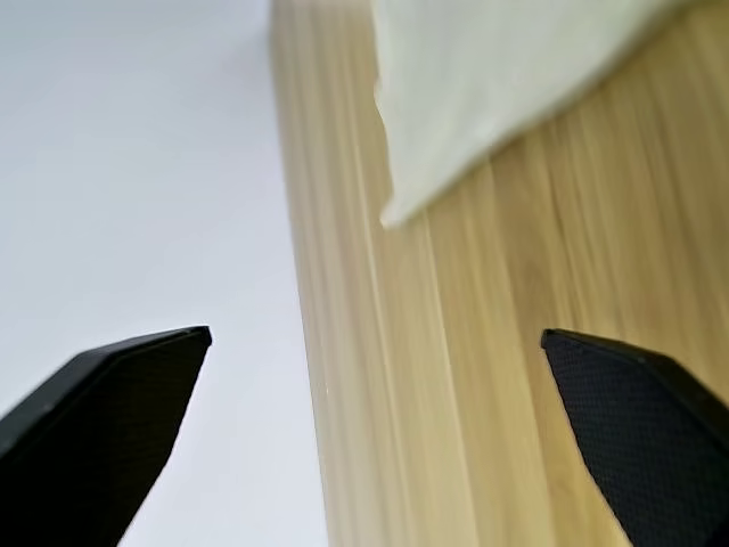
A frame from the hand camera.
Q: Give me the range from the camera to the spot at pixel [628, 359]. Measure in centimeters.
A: 6.4 cm
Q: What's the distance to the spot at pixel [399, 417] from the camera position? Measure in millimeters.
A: 338 mm
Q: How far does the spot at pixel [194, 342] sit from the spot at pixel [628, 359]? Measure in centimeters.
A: 9.6 cm
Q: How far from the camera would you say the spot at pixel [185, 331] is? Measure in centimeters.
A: 8.6 cm
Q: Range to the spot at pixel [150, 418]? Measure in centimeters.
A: 7.0 cm
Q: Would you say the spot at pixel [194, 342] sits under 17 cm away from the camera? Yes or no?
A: Yes
